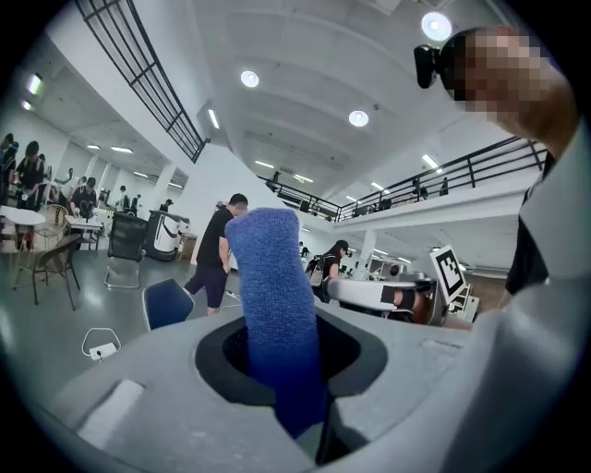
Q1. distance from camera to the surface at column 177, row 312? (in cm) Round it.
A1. 68 cm

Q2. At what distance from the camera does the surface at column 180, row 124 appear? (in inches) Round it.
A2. 104 in

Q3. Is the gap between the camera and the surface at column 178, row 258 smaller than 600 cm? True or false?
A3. true

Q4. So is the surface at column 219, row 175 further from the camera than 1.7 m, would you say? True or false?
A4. true

